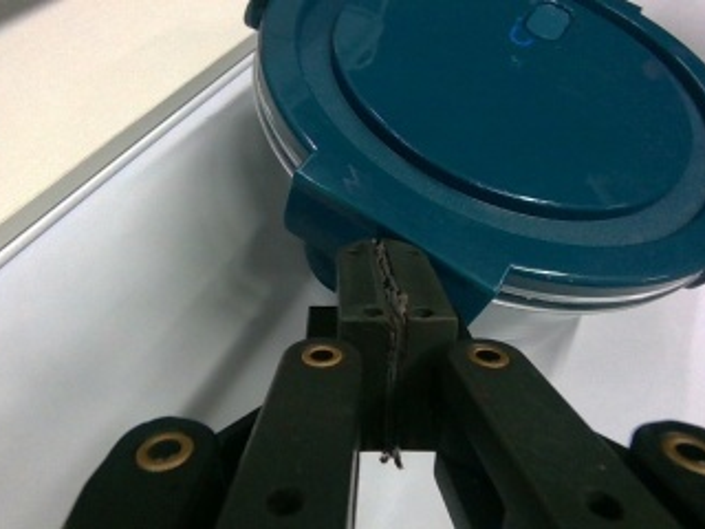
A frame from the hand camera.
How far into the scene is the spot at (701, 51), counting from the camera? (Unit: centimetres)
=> 30.8 cm
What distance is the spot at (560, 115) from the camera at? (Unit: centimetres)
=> 12.8 cm
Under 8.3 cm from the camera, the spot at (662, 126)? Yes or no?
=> no
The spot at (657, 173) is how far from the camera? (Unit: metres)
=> 0.121 m
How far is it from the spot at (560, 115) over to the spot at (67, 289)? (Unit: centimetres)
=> 15.6 cm
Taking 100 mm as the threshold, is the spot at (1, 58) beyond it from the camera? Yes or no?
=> yes
